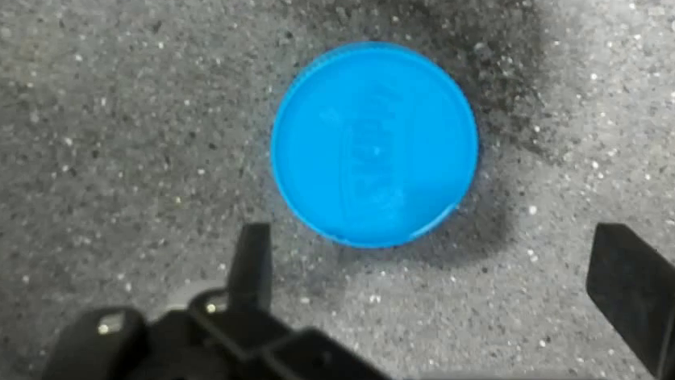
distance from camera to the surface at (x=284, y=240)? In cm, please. 23.0
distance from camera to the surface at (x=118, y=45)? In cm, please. 20.5
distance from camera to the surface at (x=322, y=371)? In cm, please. 8.9
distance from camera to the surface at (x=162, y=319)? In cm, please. 11.8
